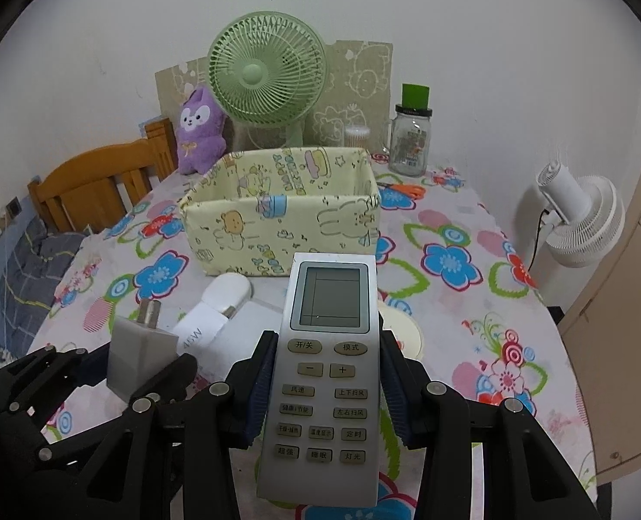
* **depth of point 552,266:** 79.0 cm
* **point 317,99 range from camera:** 37.3 cm
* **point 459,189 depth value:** 46.0 cm
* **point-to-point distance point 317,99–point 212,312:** 35.2 cm
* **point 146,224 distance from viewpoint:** 41.0 cm
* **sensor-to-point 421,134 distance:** 43.6 cm
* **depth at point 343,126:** 58.1 cm
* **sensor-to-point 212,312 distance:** 22.6 cm
